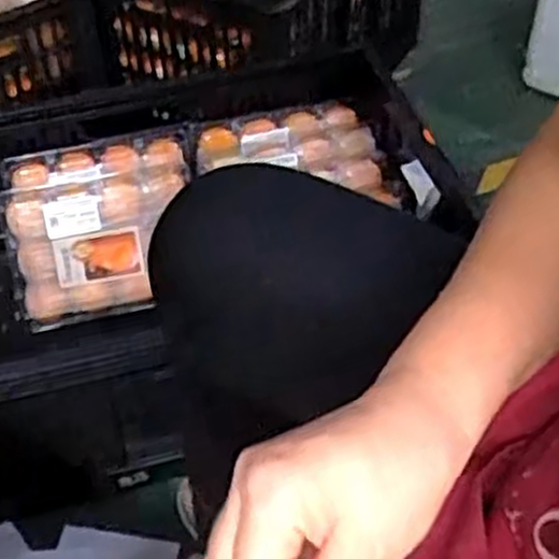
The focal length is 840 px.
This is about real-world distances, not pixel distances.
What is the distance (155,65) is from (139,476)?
1.863 ft

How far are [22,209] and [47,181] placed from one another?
4.7 centimetres

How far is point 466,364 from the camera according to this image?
330 mm

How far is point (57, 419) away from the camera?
81.3 cm

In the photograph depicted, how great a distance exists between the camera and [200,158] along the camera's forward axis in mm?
991

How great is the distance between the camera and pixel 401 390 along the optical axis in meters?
0.33

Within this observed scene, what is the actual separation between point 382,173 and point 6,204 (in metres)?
0.43

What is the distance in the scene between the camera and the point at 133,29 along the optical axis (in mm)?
1091

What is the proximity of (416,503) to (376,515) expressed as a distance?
0.01 m

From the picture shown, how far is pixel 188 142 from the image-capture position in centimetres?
99.5

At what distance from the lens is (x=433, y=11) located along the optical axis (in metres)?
1.43

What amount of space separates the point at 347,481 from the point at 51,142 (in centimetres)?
75.9

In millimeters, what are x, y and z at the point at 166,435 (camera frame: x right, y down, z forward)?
(-115, 156, 851)

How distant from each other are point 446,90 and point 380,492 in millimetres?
1075

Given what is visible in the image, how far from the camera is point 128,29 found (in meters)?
1.09

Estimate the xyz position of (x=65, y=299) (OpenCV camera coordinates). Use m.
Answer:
(-0.249, 0.022, 0.964)

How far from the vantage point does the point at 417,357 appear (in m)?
0.34

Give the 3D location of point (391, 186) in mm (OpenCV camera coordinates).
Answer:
(125, -106, 954)
